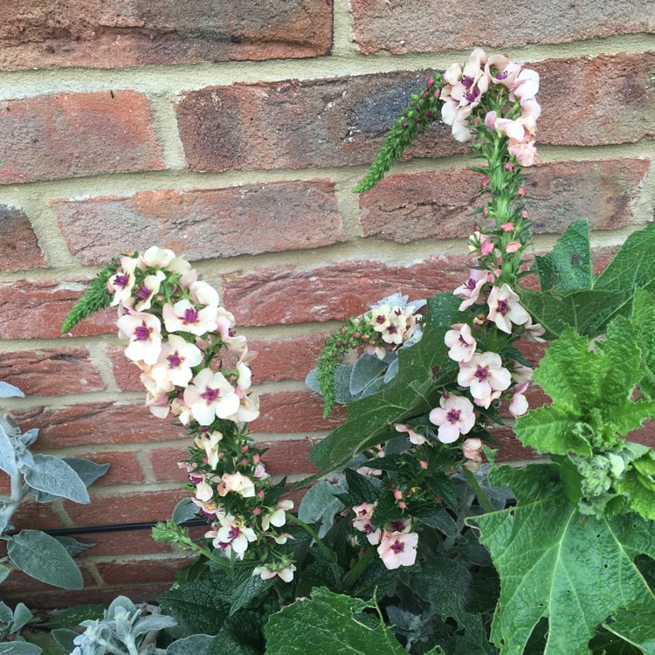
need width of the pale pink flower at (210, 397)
3 cm
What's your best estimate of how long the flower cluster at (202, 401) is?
20 cm
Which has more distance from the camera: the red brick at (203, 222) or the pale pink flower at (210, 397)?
The red brick
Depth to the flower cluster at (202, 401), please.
49 cm
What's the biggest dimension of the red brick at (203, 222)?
21 cm
